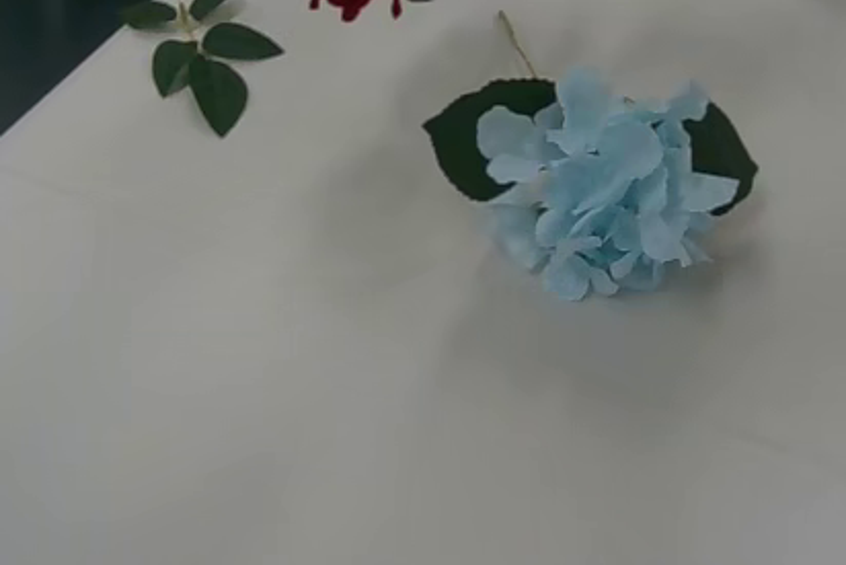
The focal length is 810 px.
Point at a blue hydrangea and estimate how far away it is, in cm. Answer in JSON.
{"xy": [594, 190], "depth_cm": 43.1}
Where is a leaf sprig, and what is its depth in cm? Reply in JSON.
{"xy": [220, 93], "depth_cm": 56.6}
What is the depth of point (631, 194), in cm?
43.7
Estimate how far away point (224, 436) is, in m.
0.421
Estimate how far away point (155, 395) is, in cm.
43.0
